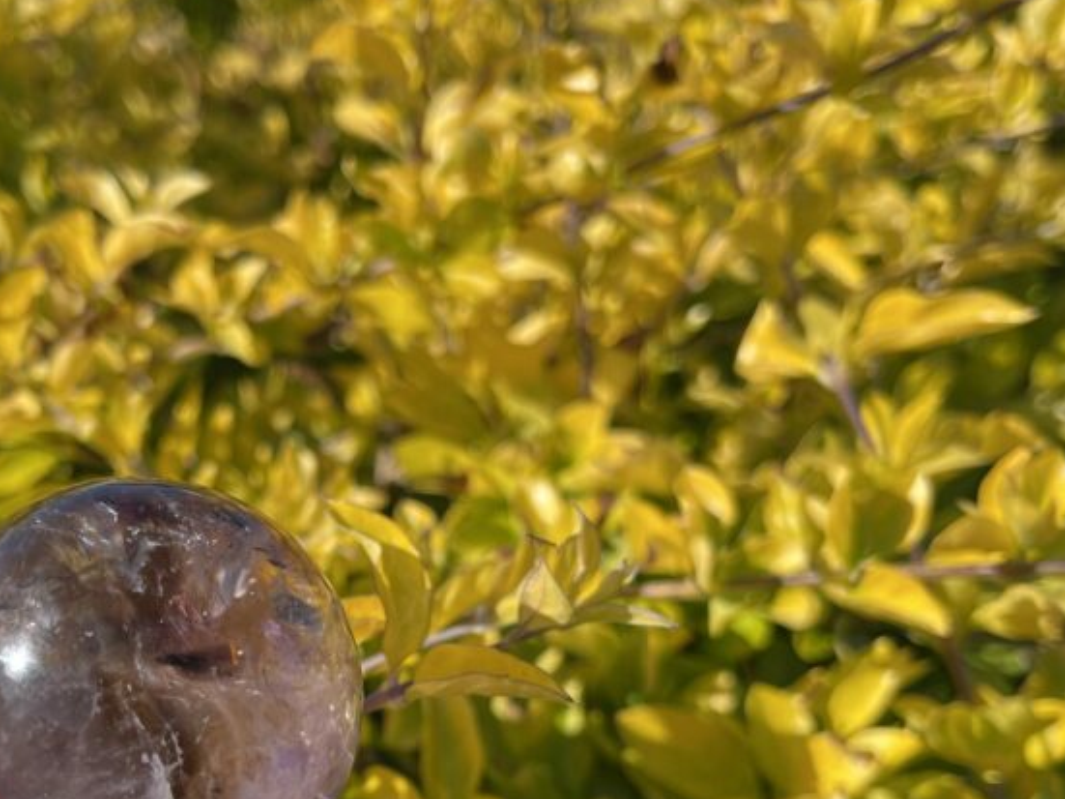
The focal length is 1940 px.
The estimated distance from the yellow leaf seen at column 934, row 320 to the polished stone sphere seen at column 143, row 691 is 8.9 in.
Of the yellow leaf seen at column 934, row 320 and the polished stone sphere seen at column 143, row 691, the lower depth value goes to the polished stone sphere.
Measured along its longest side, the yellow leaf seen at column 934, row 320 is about 1.5 in.
